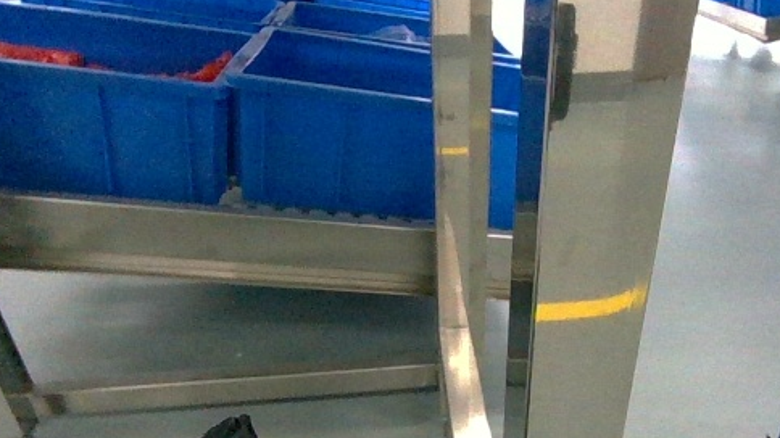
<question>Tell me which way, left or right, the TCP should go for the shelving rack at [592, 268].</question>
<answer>Right</answer>
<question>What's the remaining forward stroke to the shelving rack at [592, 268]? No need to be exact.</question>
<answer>About 10 centimeters</answer>
